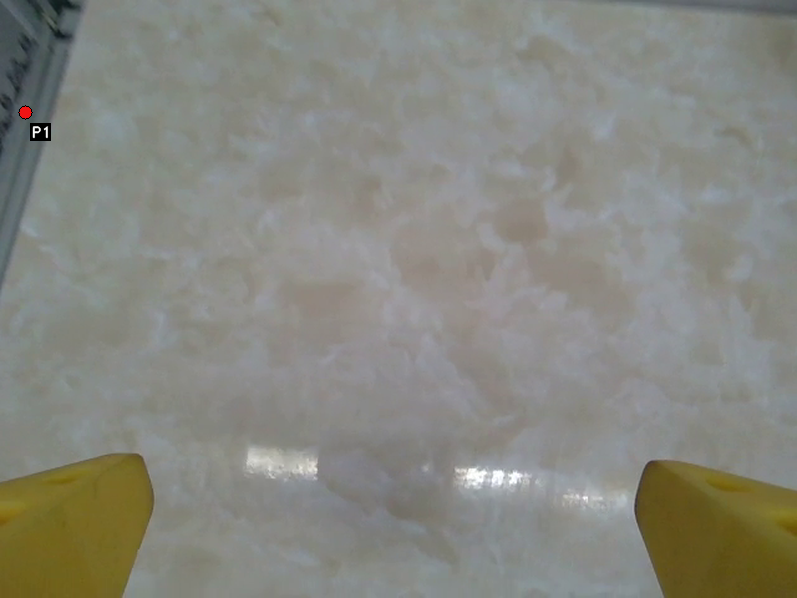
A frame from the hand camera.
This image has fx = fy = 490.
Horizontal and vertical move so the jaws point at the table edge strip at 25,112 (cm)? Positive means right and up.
-28.6, 4.0
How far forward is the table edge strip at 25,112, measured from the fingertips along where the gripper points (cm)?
33.1
